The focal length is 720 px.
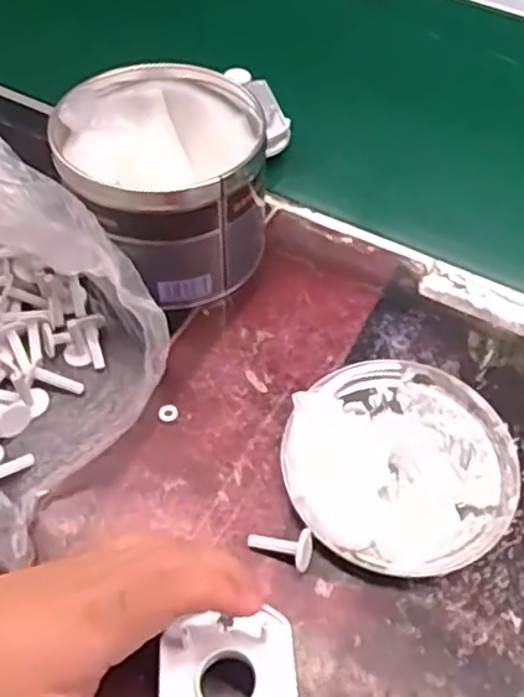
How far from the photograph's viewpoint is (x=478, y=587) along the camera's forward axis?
0.370 metres

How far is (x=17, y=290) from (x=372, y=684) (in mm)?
303

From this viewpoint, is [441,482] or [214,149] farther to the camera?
[214,149]

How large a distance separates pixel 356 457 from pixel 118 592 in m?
0.150

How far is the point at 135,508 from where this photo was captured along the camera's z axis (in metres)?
0.399

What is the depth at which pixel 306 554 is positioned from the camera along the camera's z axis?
374mm

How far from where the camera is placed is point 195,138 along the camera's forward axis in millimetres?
490

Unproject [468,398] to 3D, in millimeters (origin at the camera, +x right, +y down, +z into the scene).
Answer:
(125, 30, 432)

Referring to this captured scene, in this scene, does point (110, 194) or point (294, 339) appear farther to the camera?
point (294, 339)

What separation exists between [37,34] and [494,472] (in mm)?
1058

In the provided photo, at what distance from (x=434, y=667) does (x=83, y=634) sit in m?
0.164

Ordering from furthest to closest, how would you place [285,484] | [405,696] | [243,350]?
[243,350], [285,484], [405,696]

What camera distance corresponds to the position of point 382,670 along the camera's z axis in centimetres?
34.9

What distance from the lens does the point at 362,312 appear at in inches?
18.97

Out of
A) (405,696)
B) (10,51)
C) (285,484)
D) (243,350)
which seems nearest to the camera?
(405,696)

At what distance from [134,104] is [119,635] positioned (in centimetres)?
33.1

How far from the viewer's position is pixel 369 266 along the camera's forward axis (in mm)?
507

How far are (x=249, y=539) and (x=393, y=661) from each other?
91mm

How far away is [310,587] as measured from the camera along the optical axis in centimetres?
37.1

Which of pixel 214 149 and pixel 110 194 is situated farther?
pixel 214 149

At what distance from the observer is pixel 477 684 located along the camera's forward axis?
0.344 metres

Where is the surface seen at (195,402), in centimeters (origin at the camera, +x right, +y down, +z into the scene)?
(-3.9, 3.2, 43.6)

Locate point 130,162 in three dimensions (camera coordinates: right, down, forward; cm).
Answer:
(-8.9, -12.7, 49.1)
